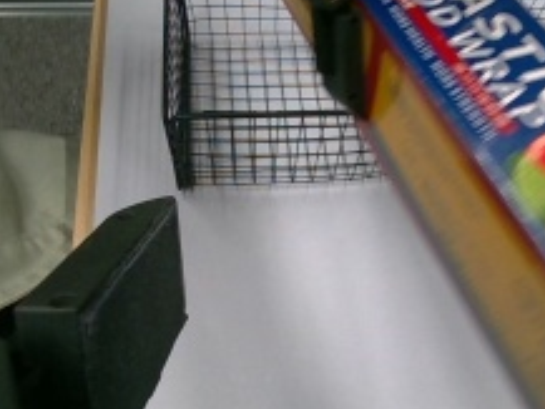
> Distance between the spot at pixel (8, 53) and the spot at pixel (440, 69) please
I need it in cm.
The distance is about 135.6 cm.
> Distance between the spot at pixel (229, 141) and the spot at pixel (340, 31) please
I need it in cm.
The distance is about 20.8 cm.
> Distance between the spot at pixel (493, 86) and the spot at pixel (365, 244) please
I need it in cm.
The distance is about 20.7 cm.
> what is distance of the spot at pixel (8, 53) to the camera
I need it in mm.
I'd say 1306 mm.
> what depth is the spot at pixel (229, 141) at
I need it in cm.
Around 38.0 cm.
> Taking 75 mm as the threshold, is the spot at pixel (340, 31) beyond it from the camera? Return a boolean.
True
